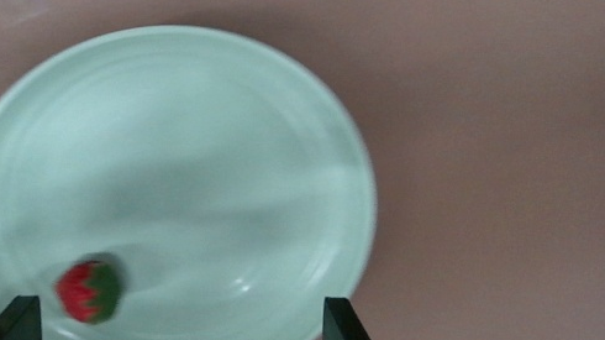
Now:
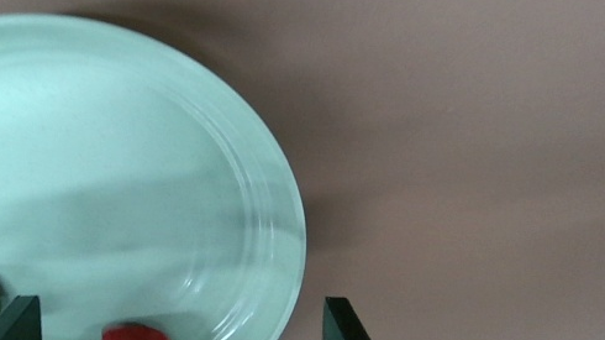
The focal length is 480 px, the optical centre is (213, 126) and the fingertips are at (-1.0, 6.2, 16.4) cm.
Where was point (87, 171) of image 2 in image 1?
[183, 154]
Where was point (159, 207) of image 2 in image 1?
[246, 173]
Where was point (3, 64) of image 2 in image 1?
[113, 73]
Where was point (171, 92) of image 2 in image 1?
[246, 78]
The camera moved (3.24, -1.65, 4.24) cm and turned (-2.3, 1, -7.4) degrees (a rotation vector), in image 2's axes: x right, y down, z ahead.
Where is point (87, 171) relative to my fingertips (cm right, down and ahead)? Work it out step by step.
Same point in image 1: (183, 154)
Lens distortion: small
Without the rotation = (183, 154) rotated by (2.3, -1, 7.4) degrees = (173, 130)
Disparity in x = 173 − 87 = 86 px
Pixels from centre = 173 − 213 = -40 px
Depth = (focal length × move right − pixels from centre × move ahead) / disparity = (480 × 3.24 − (-40) × 4.24) / 86 = (1555.2 − (-169.6)) / 86 = 1724.8 / 86 = 20.1 cm
Right of the camera = (x − centre x) × depth / focal length = (87 − 213) × 20.1 / 480 = -5.3 cm
Down from the camera = (y − centre y) × depth / focal length = (171 − 126) × 20.1 / 480 = 1.9 cm
Offset = (right, down, depth) − fingertips = (-5.3, 1.9, 20.1) − (-1.0, 6.2, 16.4) = (-4.3, -4.3, 3.7) cm
Between the fingers? no
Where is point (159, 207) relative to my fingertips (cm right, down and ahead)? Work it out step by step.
Same point in image 1: (246, 173)
Lens distortion: small
Without the rotation = (246, 173) rotated by (2.3, -1, 7.4) degrees = (232, 157)
Disparity in x = 232 − 159 = 73 px
Pixels from centre = 232 − 213 = 19 px
Depth = (focal length × move right − pixels from centre × move ahead) / disparity = (480 × 3.24 − 19 × 4.24) / 73 = (1555.2 − 80.56) / 73 = 1474.64 / 73 = 20.2 cm
Right of the camera = (x − centre x) × depth / focal length = (159 − 213) × 20.2 / 480 = -2.3 cm
Down from the camera = (y − centre y) × depth / focal length = (207 − 126) × 20.2 / 480 = 3.4 cm
Offset = (right, down, depth) − fingertips = (-2.3, 3.4, 20.2) − (-1.0, 6.2, 16.4) = (-1.3, -2.8, 3.8) cm
Between the fingers? no
